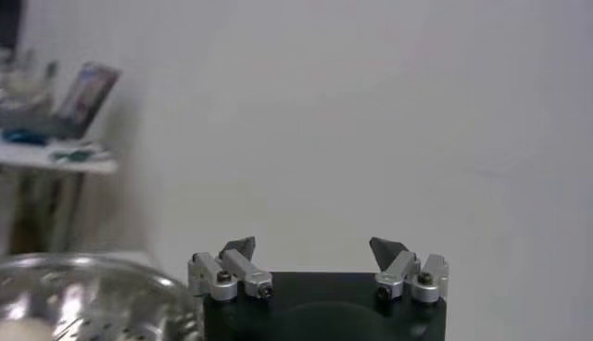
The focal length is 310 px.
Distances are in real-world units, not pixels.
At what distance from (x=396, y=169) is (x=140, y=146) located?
787 millimetres

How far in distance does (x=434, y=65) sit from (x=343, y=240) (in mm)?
274

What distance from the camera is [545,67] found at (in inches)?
13.38

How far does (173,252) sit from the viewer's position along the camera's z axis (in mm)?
765

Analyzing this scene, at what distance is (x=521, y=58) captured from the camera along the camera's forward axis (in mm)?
352

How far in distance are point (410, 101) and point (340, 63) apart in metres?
0.148

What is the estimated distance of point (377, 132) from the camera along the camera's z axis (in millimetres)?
445

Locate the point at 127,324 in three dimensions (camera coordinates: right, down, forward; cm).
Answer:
(-20.0, 17.5, 35.3)

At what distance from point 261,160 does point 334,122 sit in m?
0.193

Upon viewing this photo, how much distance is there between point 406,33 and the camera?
43.4cm

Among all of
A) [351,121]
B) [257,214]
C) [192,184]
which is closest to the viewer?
[351,121]

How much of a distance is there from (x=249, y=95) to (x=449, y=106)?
0.419m

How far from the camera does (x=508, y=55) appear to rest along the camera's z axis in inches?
14.13

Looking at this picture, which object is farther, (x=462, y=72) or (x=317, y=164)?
(x=317, y=164)

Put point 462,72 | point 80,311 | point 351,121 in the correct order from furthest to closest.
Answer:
1. point 351,121
2. point 462,72
3. point 80,311

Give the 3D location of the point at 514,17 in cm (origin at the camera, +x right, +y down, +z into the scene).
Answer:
(25.2, -18.4, 35.8)

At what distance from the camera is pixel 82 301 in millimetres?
353

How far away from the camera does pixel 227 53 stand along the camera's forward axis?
0.728 m

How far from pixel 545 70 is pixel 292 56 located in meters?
0.405

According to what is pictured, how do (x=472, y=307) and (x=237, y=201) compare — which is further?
(x=237, y=201)

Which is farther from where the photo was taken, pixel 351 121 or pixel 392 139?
pixel 351 121

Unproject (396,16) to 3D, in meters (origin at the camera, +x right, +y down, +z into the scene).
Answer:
(0.142, -0.233, 0.450)

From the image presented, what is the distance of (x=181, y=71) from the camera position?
0.833m
